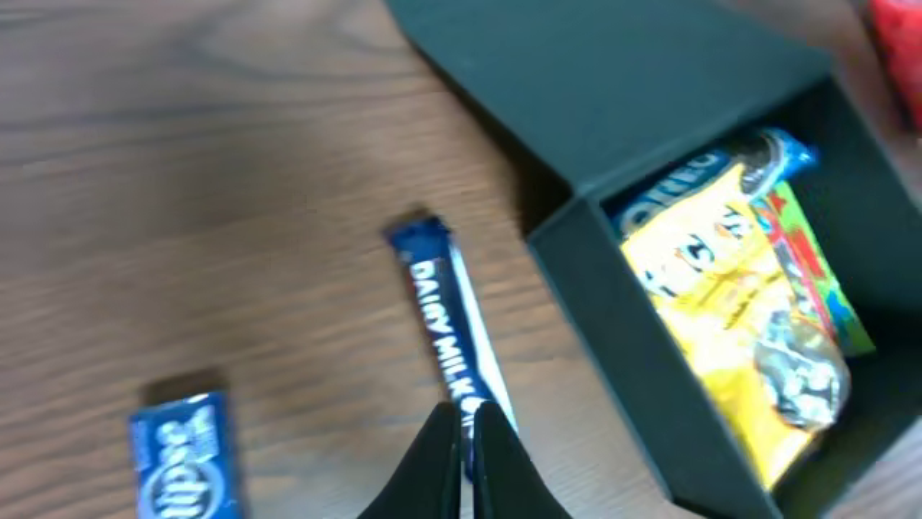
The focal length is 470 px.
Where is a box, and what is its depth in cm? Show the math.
Pixel: (615, 81)
Edges: (552, 286), (855, 114)
Size in the image = sqrt((855 - 552)^2 + (286 - 114)^2) = 348 px
Real size ≈ 20.5 cm
Distance from the camera = focal length * real size / size in the image = 470 * 20.5 / 348 = 27.7 cm
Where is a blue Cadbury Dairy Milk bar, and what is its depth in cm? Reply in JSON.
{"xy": [180, 437], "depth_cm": 20.8}
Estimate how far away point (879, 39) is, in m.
0.42
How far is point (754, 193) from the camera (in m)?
0.28
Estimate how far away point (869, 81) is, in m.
0.41
